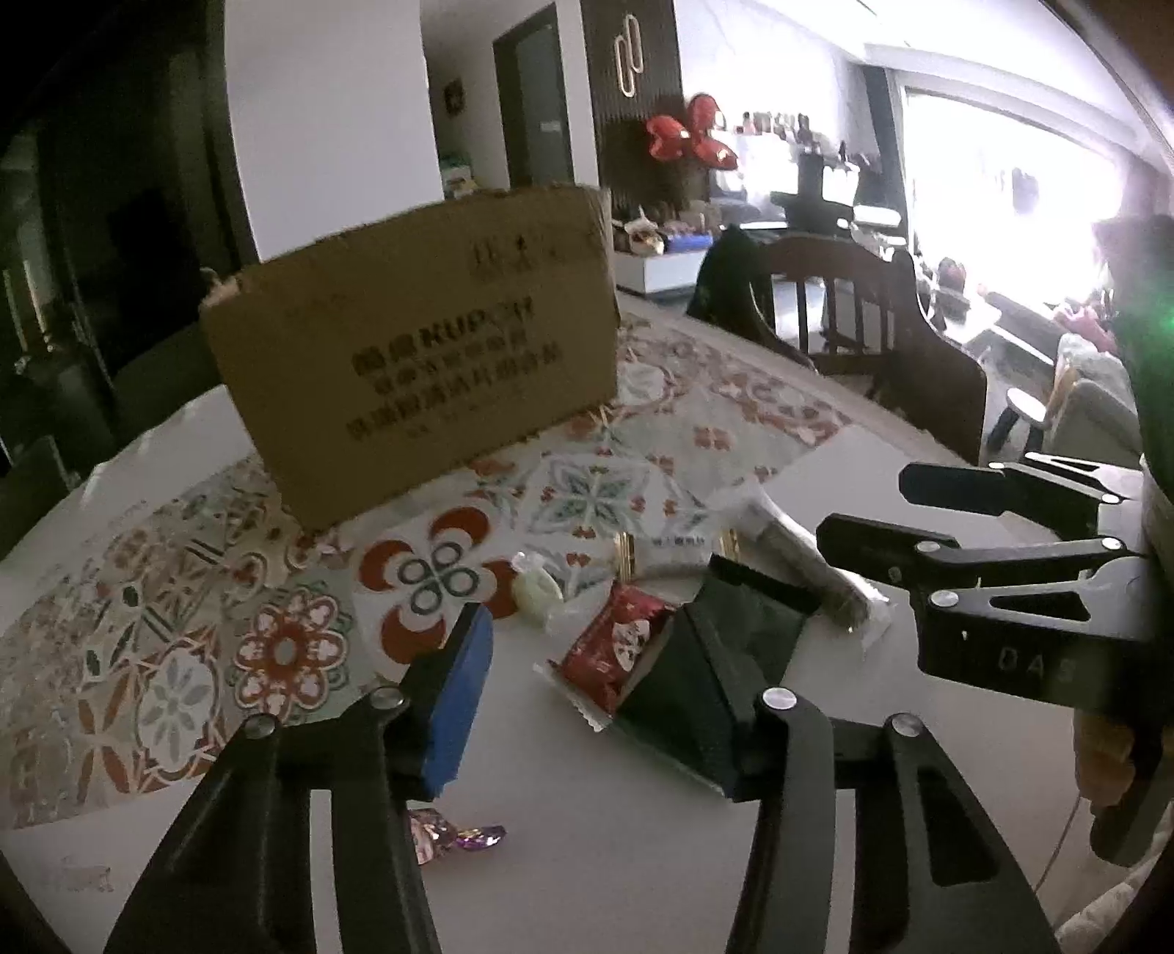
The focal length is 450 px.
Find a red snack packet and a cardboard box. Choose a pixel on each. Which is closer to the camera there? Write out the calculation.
Red snack packet: at (601, 660), depth ~ 15.3 cm
Cardboard box: at (381, 356), depth ~ 20.2 cm
Compare the depths: 15.3 < 20.2
Answer: red snack packet
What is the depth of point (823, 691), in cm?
14.8
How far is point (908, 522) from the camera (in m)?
0.206
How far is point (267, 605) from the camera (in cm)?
20.1
